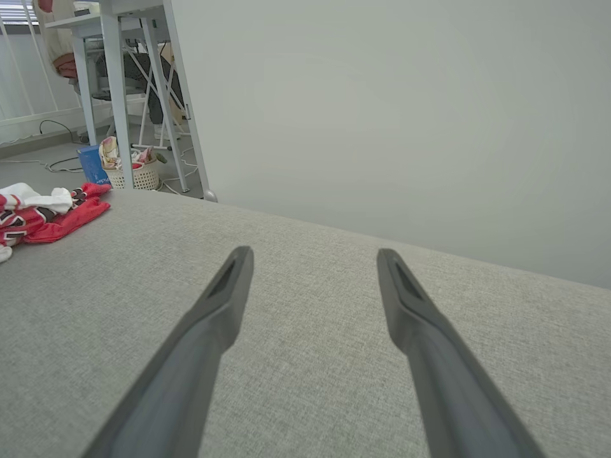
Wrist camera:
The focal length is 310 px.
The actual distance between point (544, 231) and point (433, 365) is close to 18.8 inches.
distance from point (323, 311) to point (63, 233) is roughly 12.8 inches
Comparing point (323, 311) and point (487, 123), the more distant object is point (487, 123).
